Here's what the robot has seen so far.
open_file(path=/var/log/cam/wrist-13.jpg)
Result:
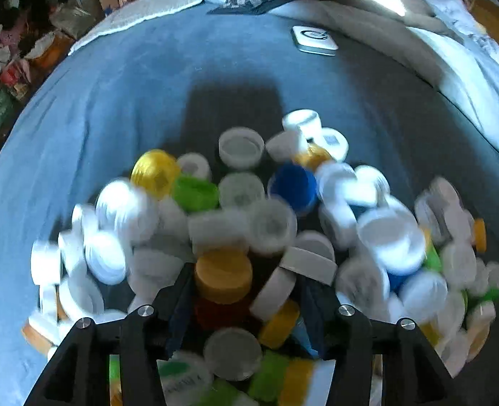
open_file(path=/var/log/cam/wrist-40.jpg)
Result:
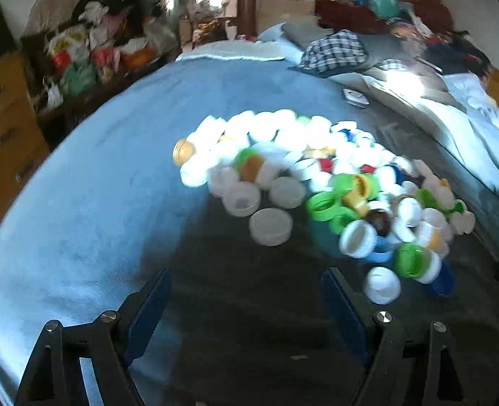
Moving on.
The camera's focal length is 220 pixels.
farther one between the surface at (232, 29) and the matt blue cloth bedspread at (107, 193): surface at (232, 29)
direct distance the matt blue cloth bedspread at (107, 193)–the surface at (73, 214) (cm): 4.4
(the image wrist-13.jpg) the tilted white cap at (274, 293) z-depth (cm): 9.4
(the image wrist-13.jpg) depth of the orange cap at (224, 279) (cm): 9.2
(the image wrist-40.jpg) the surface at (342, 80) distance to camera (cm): 57.7
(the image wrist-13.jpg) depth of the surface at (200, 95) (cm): 19.8
